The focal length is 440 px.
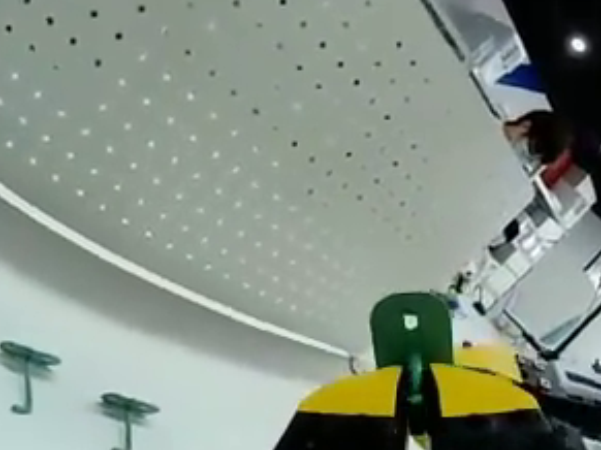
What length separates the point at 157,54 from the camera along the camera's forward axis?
301 millimetres

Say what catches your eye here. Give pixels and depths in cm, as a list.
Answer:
- green hook (412, 331): 12.5 cm
- white perforated mounting plate (191, 9): 28.7 cm

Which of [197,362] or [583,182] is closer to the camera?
[197,362]

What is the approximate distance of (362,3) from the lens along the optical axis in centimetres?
32.0

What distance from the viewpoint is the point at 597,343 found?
14.818 ft

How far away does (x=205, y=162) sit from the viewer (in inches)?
14.61

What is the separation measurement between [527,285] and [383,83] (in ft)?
17.66

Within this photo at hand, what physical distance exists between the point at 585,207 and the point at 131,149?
17.974 feet

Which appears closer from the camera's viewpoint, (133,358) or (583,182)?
(133,358)

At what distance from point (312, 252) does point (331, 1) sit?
0.868 feet

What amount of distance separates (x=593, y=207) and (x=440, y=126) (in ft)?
18.69

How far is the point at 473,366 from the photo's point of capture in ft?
0.48

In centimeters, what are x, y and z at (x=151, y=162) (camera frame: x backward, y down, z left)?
(-35.5, -4.9, 12.8)

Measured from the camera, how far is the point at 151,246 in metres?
0.41

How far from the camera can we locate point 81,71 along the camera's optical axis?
289mm

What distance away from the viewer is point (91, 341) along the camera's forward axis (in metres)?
0.31

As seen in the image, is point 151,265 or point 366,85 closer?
point 366,85

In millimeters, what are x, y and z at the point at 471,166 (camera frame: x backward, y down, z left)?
(-477, -67, -199)
